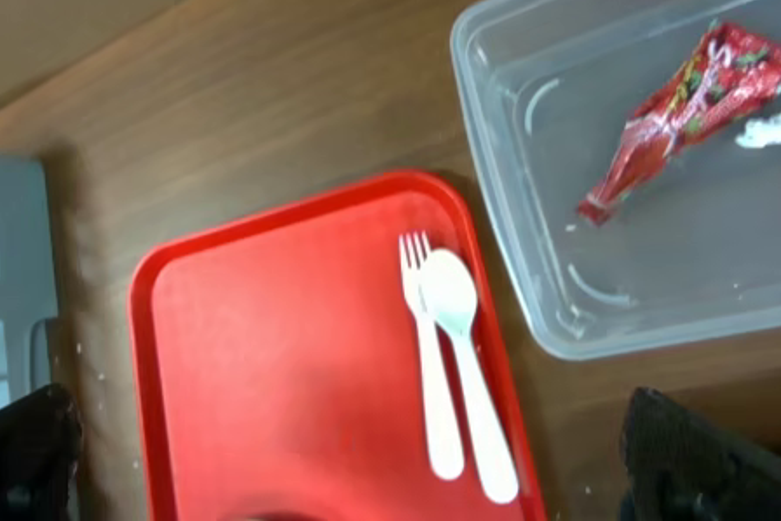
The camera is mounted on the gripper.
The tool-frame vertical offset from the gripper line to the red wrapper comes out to 0.01 meters up.
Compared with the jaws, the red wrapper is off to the right.
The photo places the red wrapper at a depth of 0.31 meters.
